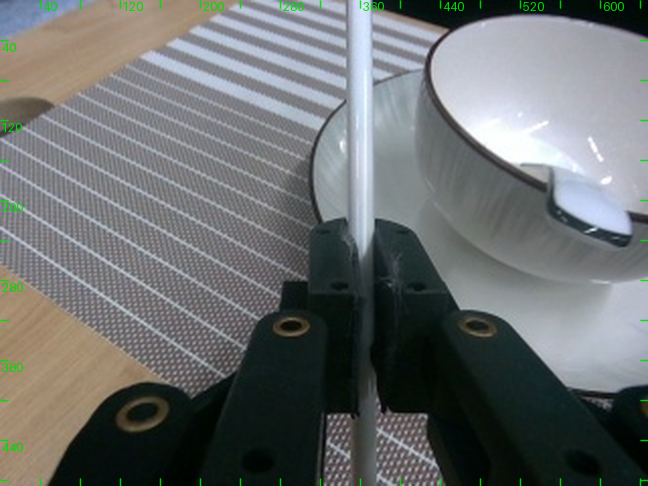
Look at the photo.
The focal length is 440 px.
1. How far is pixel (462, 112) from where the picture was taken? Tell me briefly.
Estimated at 17.9 cm.
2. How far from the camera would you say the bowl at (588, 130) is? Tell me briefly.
18.6 cm.
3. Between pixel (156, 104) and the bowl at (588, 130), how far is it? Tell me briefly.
About 22.4 cm apart.
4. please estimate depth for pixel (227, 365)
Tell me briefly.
Estimated at 15.9 cm.
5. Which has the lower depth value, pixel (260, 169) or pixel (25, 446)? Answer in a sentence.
It looks like pixel (25, 446) is nearer.
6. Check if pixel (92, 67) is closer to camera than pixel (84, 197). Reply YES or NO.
NO.
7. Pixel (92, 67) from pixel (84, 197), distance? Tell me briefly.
Around 12.1 cm.
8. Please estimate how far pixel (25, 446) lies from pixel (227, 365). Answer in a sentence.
It comes to 6.8 cm.
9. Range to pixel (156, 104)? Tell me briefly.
25.7 cm from the camera.
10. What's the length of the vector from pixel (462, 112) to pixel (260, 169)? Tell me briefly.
About 10.1 cm.
